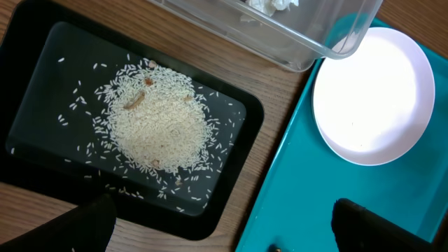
### how far r the fingers from the white plate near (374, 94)
No need to be exact.
33 cm.

### Is the brown scrap near (131, 105) located at the right of the gripper, in this picture? Answer yes or no.
No.

### would 30 cm of forward travel leave the gripper short of the brown scrap near (131, 105)
Answer yes or no.
No.

